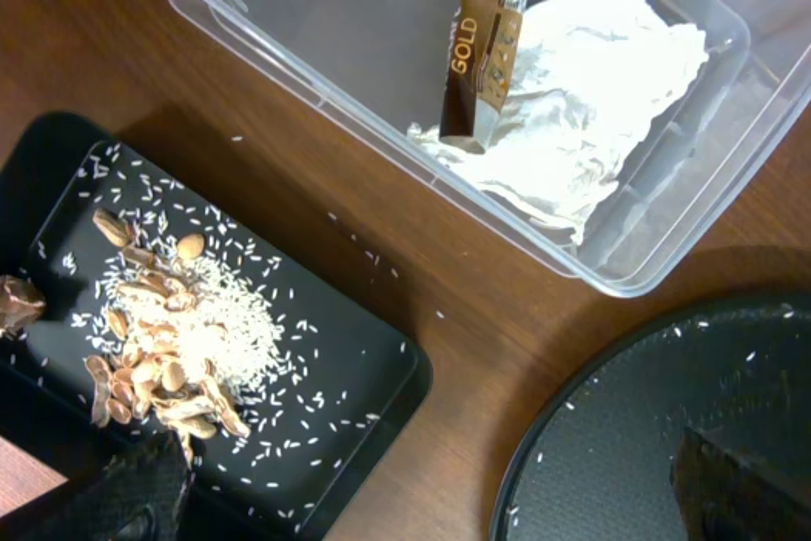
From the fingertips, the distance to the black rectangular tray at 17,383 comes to 36.2 centimeters.
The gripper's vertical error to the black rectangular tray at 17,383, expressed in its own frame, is 13.4 centimeters down.
